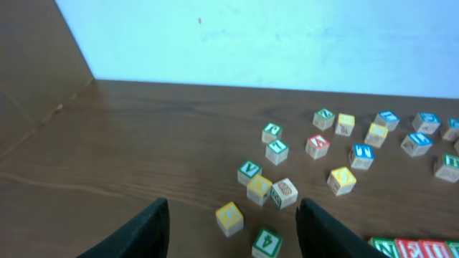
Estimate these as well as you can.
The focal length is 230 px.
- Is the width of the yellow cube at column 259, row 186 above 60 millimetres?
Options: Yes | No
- No
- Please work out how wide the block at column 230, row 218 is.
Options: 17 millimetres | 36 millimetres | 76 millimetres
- 36 millimetres
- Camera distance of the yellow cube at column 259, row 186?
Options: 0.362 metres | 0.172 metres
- 0.362 metres
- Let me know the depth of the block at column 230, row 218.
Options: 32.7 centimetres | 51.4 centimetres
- 32.7 centimetres
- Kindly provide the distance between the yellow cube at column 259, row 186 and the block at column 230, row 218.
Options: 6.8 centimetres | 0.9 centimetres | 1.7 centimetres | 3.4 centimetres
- 6.8 centimetres
